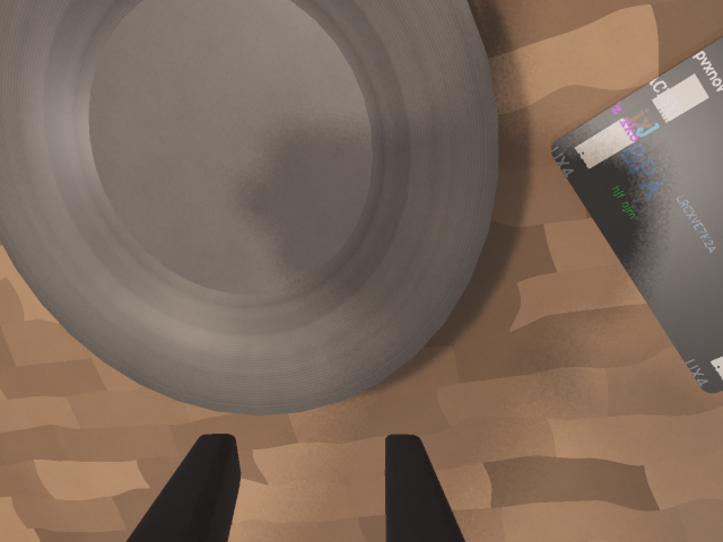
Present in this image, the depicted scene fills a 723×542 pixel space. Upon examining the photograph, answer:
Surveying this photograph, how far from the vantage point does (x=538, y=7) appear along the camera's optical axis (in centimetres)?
16.9

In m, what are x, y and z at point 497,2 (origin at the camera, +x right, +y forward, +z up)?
(0.036, 0.171, 0.070)

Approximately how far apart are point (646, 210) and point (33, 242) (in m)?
0.20

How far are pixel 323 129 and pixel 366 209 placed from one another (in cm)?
2.7

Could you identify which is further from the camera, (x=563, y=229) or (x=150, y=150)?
(x=150, y=150)

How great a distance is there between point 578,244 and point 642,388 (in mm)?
48

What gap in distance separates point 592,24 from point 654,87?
0.02m

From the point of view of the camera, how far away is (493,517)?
223 millimetres

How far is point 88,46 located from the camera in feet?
0.67

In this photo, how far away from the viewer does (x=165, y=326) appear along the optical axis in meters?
0.22

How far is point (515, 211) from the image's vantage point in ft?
0.61

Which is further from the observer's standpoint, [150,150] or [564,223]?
[150,150]

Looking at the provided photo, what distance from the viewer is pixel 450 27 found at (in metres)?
0.16

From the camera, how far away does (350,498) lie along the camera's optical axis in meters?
0.24

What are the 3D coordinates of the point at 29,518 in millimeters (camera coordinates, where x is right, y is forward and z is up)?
(-150, 294, -112)

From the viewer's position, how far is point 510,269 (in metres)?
0.19
